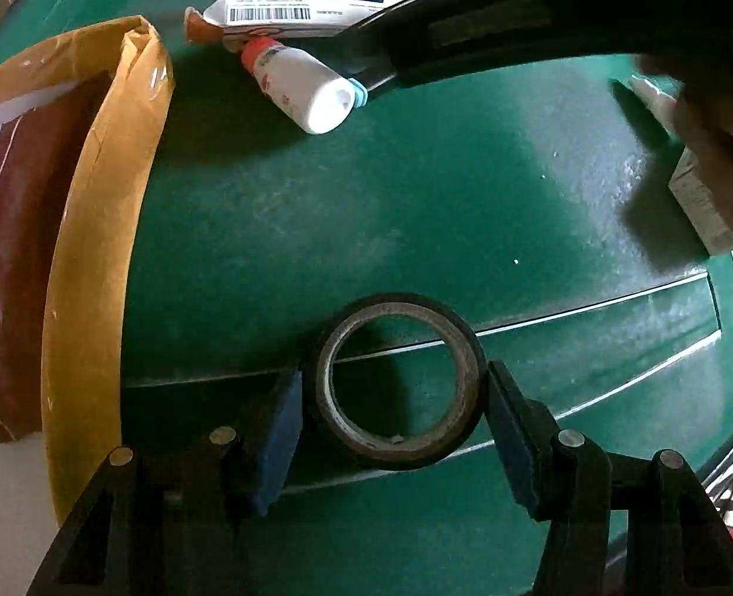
the yellow-taped cardboard box at pixel (99, 203) / the green felt table at pixel (429, 203) distance: 13 centimeters
the long white carton at pixel (282, 12) camera distance: 12 centimeters
distance the long white carton at pixel (282, 12) to the red cap at pixel (257, 52): 2 centimeters
dist pixel (615, 167) to pixel (302, 172): 19 centimeters
